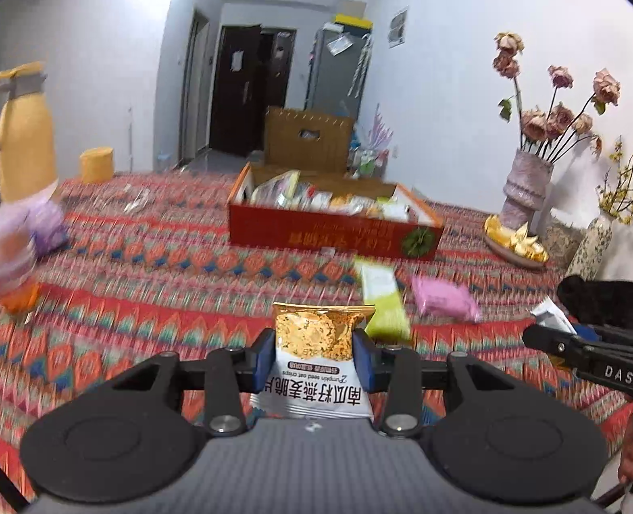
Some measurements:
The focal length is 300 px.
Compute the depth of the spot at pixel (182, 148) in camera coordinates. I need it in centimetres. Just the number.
335
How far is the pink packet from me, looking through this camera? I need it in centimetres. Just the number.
35
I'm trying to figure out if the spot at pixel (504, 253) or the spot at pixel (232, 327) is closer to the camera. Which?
spot at pixel (232, 327)
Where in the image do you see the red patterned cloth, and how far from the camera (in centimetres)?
(155, 275), 33 cm
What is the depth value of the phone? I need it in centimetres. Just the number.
no phone in this image
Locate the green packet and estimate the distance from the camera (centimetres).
(383, 302), 32 cm
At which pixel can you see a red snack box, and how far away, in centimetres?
(329, 235), 43 cm
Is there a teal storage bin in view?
no
